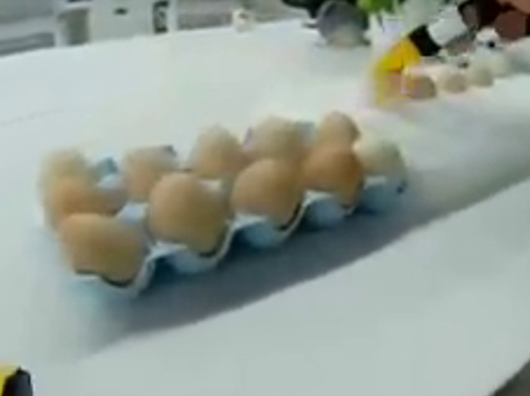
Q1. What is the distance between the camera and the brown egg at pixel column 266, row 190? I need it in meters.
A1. 0.284 m

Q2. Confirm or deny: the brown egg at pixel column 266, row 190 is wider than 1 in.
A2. yes

